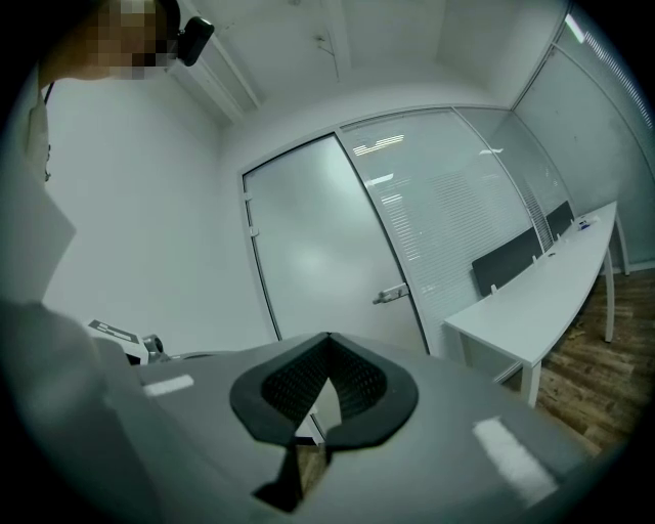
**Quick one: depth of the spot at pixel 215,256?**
Roughly 1.002 m.

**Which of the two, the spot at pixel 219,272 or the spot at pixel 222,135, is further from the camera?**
Farther: the spot at pixel 222,135

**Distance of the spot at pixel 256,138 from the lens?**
I'd estimate 1.226 m.

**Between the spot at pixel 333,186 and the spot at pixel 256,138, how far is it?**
Somewhere around 1.053 m.

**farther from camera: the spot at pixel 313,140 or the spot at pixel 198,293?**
Looks like the spot at pixel 313,140.

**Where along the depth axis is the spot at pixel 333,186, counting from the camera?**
It's 1.007 m away.

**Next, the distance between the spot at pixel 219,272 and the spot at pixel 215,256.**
It's about 0.133 m.

